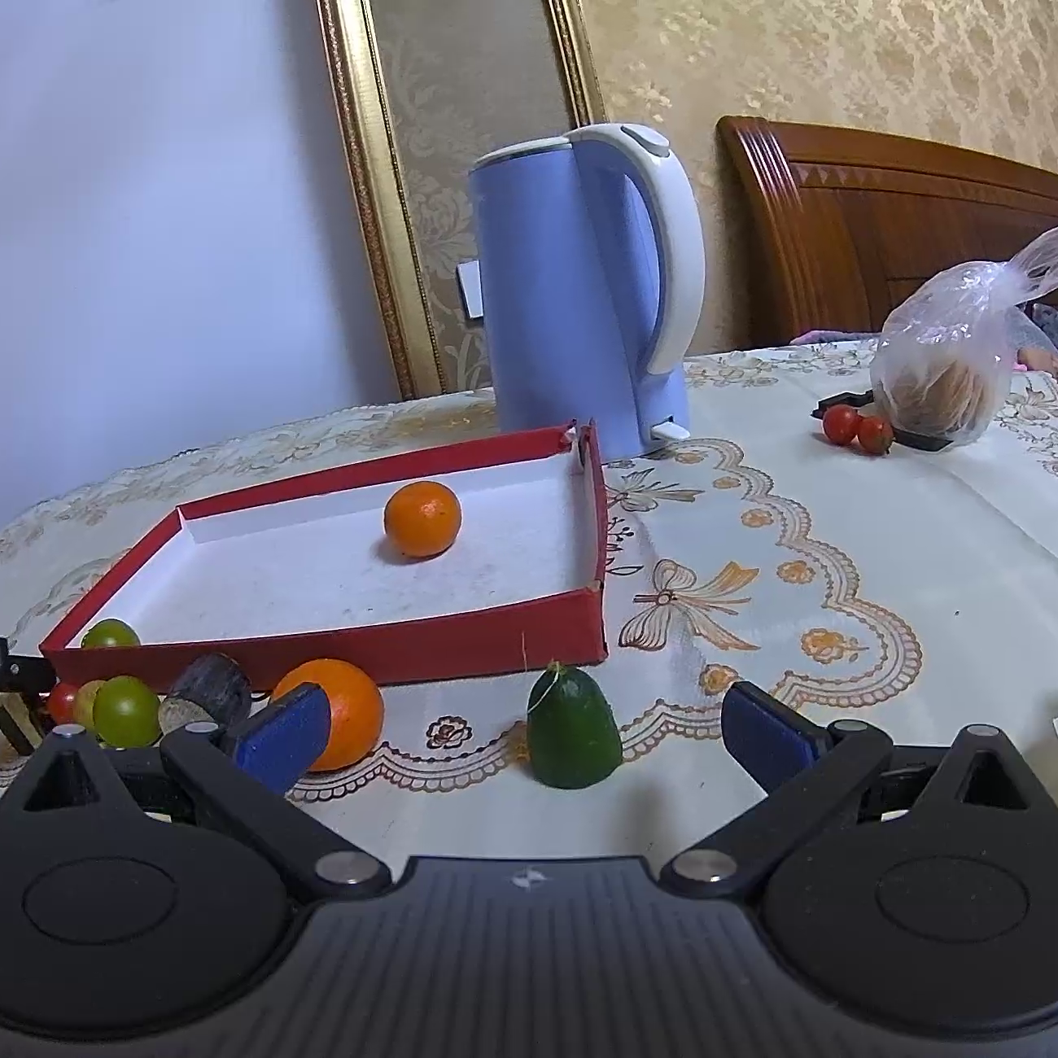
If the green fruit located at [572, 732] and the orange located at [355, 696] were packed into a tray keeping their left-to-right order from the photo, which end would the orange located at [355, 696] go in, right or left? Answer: Left.
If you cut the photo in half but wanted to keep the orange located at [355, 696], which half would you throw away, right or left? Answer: Right.
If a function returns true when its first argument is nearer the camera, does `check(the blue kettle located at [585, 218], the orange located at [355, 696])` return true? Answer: No.
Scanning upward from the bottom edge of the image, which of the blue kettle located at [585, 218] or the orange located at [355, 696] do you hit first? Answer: The orange.
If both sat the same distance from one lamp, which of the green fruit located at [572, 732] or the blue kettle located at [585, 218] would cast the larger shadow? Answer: The blue kettle.
